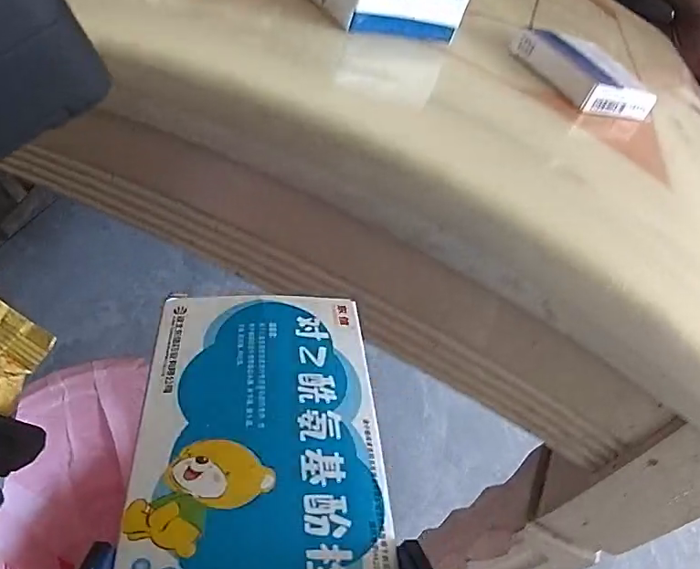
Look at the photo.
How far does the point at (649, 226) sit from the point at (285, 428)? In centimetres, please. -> Roughly 19.0 cm
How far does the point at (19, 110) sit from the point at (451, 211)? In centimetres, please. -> Roughly 15.4 cm
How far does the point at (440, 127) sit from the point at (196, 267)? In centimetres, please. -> Roughly 58.0 cm
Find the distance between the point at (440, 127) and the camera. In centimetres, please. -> Roughly 21.3 cm
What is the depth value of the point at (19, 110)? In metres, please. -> Roughly 0.064 m
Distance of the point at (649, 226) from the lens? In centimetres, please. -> Roughly 22.7 cm
